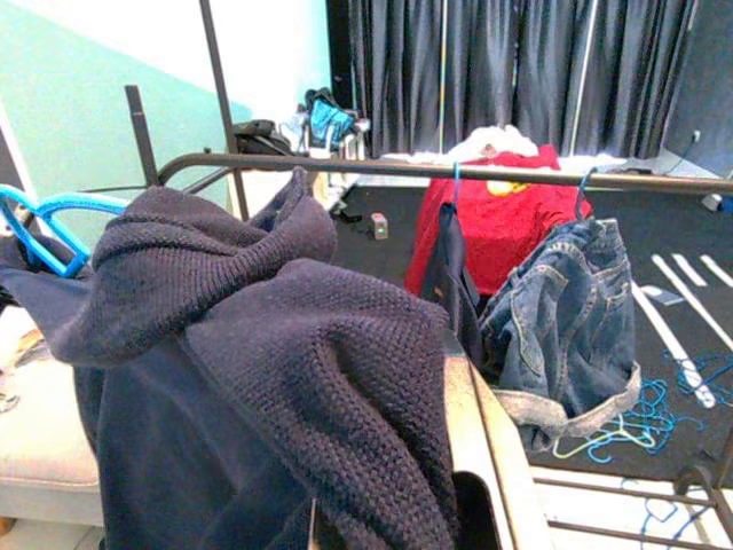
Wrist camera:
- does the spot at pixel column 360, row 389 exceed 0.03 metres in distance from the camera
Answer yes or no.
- Yes
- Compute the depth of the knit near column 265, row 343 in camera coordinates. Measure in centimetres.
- 7.0 centimetres
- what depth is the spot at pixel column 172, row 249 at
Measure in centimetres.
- 9.2 centimetres
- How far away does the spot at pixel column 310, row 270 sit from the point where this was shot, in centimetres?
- 8.1 centimetres
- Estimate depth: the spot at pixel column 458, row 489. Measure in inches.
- 2.5 inches
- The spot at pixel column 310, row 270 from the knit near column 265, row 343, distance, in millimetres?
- 17 millimetres
